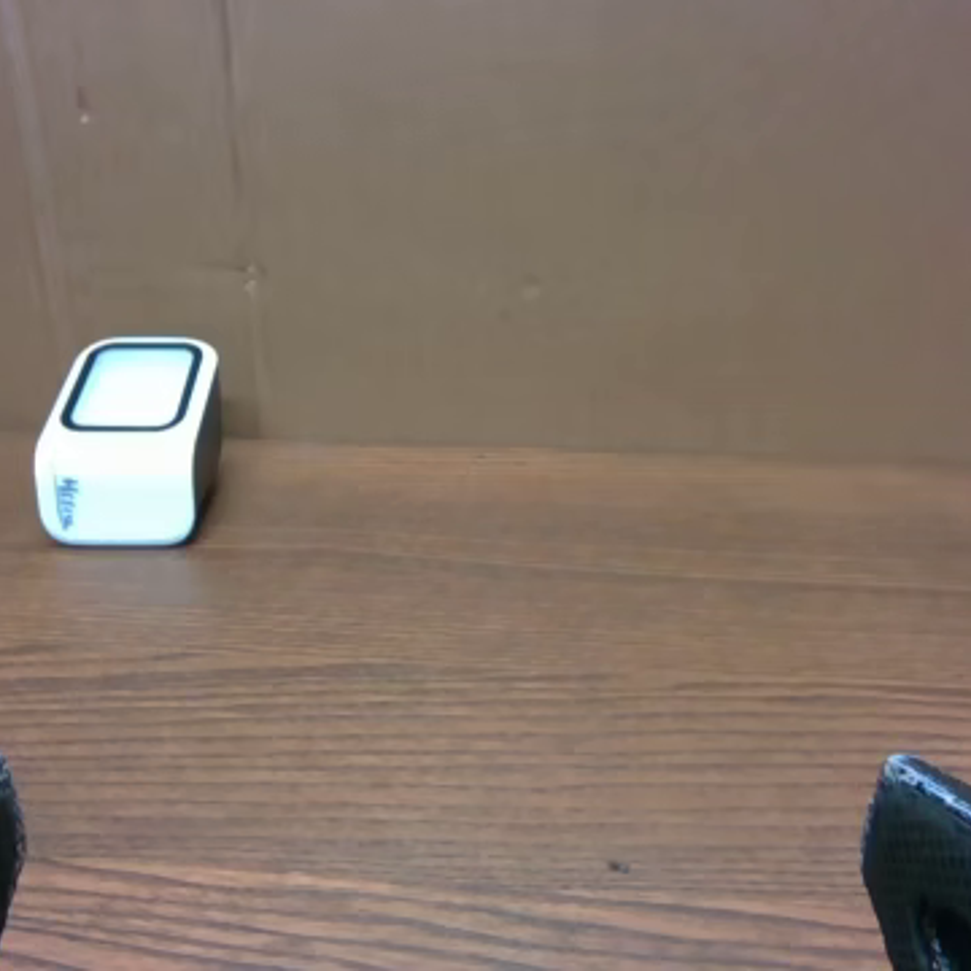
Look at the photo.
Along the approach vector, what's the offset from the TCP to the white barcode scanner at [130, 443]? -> 38.2 cm
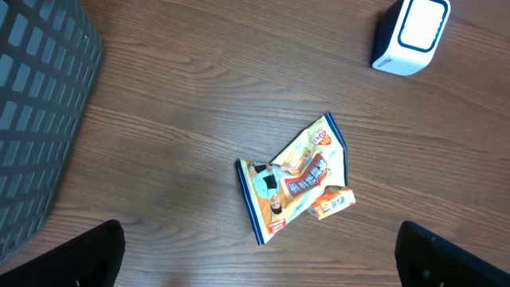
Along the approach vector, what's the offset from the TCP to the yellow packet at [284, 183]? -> 27.8 cm
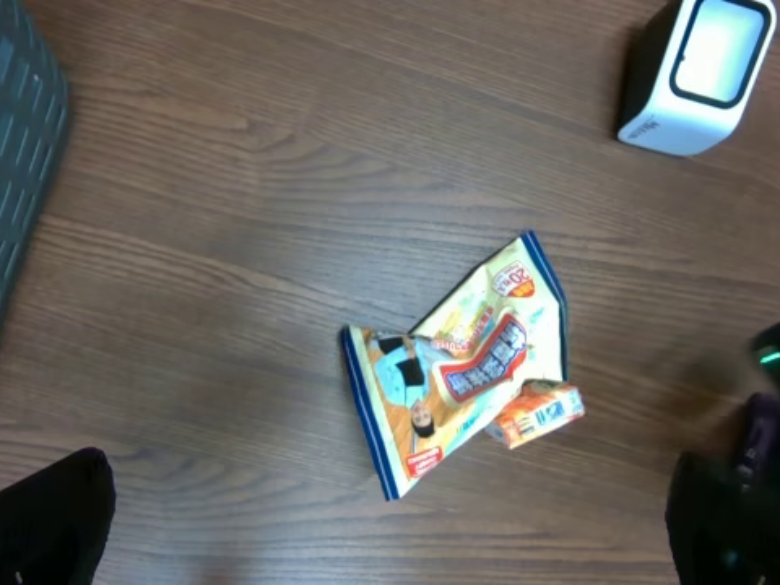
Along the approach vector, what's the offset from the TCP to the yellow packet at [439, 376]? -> 27.8 cm
